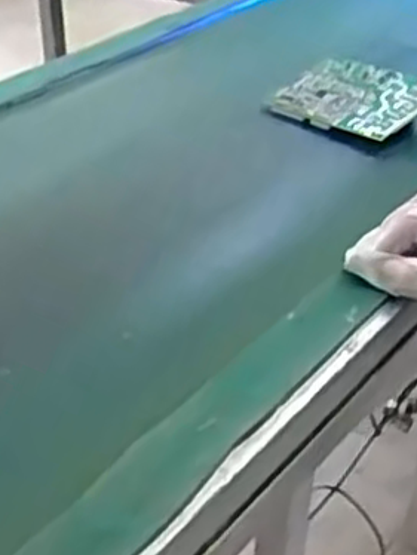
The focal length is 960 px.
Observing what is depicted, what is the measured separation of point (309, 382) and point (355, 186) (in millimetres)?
303

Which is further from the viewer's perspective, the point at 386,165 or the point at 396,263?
the point at 386,165

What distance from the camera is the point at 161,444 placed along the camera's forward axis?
0.464 meters

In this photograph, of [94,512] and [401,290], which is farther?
[401,290]

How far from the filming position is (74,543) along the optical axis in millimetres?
415

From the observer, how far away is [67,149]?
2.534 feet

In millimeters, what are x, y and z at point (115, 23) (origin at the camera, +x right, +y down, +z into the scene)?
(-150, -408, 1571)

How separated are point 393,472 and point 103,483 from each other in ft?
4.156

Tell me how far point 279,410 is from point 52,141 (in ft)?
1.209

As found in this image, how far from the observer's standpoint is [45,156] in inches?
30.13

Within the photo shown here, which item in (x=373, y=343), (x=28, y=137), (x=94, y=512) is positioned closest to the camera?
(x=94, y=512)

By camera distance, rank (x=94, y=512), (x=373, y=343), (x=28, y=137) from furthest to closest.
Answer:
(x=28, y=137)
(x=373, y=343)
(x=94, y=512)

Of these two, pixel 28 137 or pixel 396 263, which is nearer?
pixel 396 263

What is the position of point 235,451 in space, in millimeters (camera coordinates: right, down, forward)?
(13, 86, 469)

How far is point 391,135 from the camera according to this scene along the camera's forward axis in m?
0.796

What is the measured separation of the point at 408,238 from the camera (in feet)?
1.940

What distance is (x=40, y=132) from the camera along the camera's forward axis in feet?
2.550

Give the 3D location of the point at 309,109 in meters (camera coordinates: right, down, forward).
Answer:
(0.088, -0.145, 0.844)

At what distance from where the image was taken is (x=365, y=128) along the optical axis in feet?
2.631

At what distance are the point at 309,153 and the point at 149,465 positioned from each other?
15.99 inches

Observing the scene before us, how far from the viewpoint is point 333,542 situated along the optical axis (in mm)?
1297

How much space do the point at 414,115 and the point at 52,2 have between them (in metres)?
0.974

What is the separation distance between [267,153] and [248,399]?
33.7 centimetres
